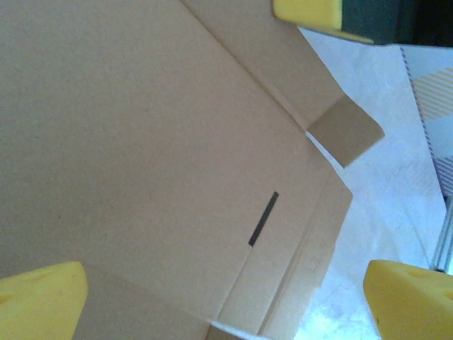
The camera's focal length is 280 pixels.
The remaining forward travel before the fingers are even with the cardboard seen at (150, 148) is 7.9 centimetres.
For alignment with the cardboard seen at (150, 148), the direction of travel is left.
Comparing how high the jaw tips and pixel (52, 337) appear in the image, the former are higher.
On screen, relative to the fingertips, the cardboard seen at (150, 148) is higher.
